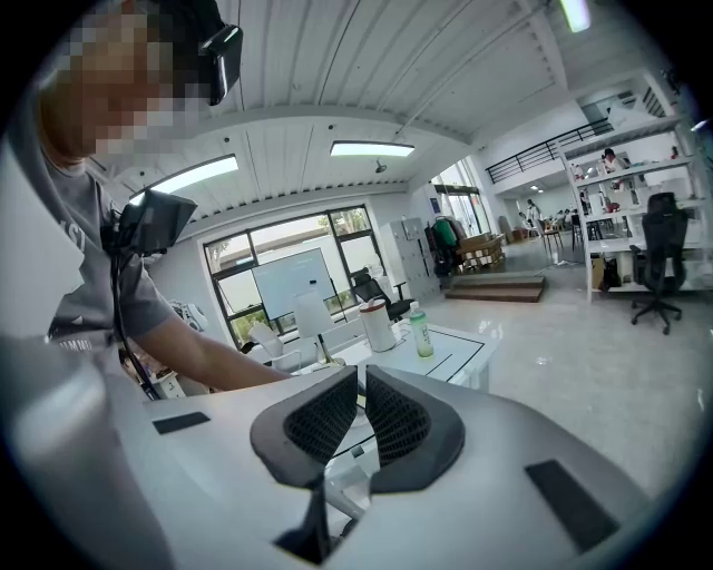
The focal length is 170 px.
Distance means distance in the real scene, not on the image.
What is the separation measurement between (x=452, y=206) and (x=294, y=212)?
4.89 meters

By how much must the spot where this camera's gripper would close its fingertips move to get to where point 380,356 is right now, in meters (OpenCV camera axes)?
(0.112, 0.276, 0.623)

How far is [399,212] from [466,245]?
1.81 meters

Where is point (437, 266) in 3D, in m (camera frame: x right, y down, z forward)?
(1.838, -0.408, 3.663)

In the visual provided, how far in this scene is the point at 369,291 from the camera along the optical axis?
2.73m

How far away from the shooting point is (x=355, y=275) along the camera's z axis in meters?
3.71

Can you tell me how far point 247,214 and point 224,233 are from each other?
0.62 metres

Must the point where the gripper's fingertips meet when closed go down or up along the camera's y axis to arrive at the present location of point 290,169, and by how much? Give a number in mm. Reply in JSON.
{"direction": "up", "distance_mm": 1760}

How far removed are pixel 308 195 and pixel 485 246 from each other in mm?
3862

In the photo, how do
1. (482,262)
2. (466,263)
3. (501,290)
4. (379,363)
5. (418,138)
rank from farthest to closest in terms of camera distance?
(466,263) > (482,262) > (501,290) > (418,138) > (379,363)

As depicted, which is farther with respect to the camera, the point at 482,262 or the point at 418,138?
the point at 482,262

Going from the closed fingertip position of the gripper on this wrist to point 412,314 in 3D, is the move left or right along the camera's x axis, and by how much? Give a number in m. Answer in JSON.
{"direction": "right", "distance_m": 0.213}

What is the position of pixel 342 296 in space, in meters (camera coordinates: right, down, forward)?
(-0.313, 0.264, 3.600)

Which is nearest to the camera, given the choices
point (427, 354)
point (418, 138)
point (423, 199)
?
point (427, 354)

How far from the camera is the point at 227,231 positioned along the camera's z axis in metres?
2.61

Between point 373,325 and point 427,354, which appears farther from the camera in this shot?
point 373,325

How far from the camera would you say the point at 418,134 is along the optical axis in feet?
6.44

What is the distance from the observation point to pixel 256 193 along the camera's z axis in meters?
2.37

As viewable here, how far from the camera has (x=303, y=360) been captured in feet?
5.07

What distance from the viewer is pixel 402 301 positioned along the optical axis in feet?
8.44

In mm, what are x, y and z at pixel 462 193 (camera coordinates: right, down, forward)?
(3787, -3276, 5063)

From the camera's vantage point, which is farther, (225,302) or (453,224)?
(453,224)

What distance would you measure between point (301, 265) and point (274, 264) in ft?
1.44

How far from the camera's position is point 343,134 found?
5.723 feet

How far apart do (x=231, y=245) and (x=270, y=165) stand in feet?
5.80

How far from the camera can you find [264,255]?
302.7 cm

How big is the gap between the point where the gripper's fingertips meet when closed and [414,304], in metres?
0.54
